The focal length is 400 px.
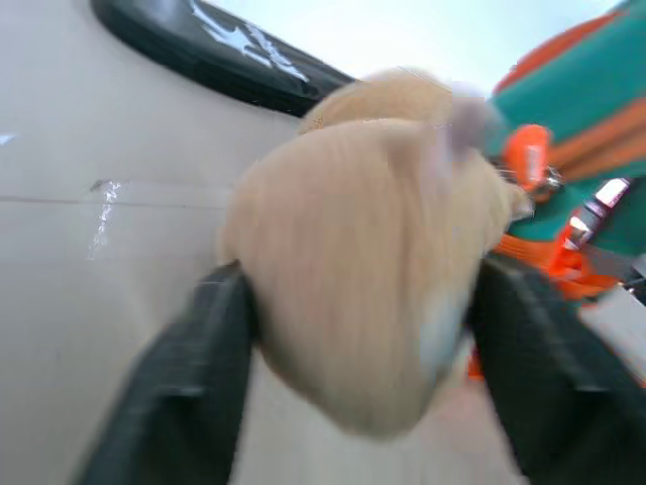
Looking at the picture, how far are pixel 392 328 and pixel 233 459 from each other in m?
0.038

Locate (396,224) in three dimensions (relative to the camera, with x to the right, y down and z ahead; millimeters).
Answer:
(14, -4, 75)

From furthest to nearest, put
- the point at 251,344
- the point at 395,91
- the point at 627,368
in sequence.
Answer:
the point at 395,91 > the point at 251,344 > the point at 627,368

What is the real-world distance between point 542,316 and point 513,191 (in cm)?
5.2

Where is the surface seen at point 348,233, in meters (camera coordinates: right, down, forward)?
(0.005, -0.002, 0.076)

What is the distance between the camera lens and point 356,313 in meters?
0.073

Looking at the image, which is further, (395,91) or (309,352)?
(395,91)

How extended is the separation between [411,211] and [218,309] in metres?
0.040

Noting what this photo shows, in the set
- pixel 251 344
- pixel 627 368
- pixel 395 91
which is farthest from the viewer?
pixel 395 91

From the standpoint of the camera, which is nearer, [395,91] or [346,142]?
[346,142]

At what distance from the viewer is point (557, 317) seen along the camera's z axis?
0.066 m

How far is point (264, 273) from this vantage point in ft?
0.277

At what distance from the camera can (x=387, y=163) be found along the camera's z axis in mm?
78

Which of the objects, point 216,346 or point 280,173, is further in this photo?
point 280,173

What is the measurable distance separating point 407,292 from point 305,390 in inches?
1.25

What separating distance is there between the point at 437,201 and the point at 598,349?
3.6 cm

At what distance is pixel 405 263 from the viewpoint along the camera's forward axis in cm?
7.3

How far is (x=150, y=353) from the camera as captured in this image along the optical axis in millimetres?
66

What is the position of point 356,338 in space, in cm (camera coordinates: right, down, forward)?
(0.6, 1.8, 7.3)

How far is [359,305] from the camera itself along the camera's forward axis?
7.3cm

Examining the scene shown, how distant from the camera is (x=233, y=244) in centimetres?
9.2

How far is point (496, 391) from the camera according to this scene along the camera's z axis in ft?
0.246
